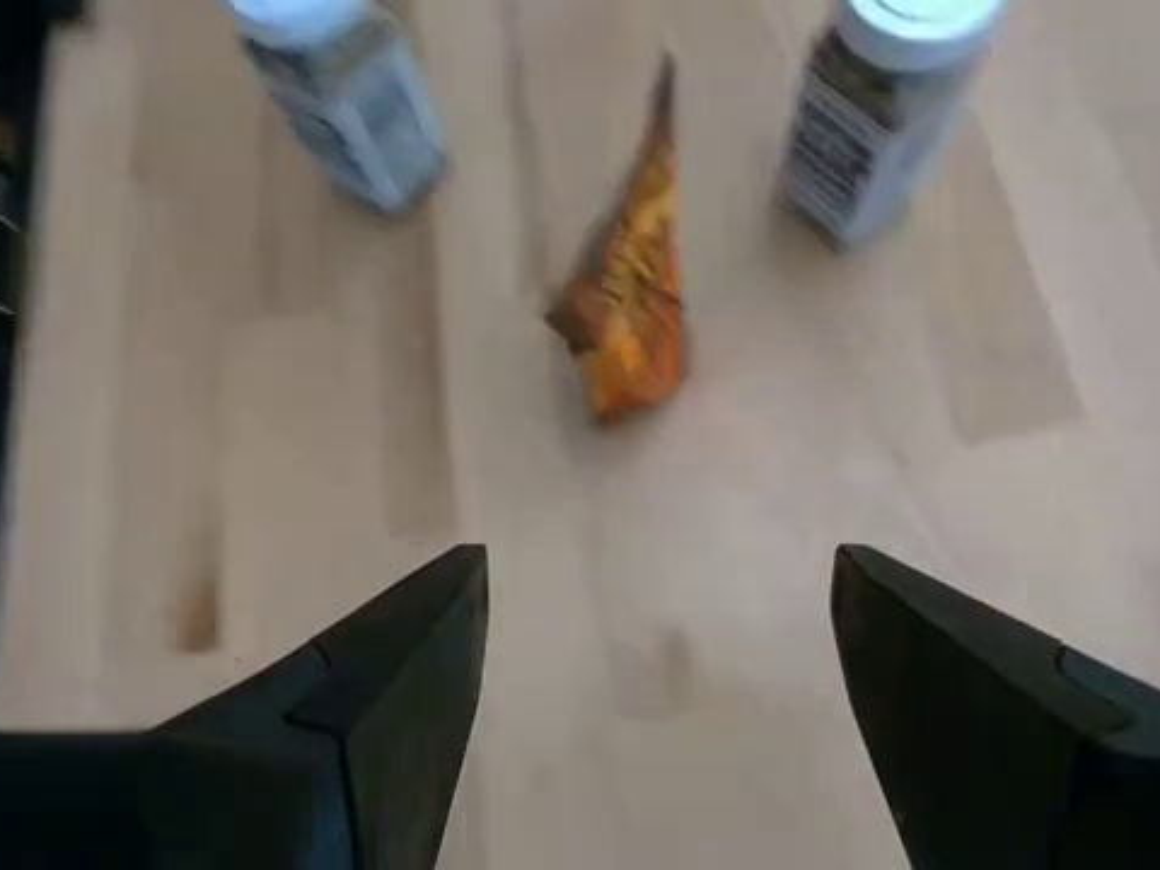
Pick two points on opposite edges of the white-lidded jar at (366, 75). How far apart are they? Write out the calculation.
Actual span: about 5.1 cm
Endpoints: (289, 120), (409, 51)
Apparent span = sqrt((409 - 289)^2 + (120 - 51)^2) = 138 px
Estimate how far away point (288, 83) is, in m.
0.265
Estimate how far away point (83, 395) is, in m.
0.325
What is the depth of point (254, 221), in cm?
34.4
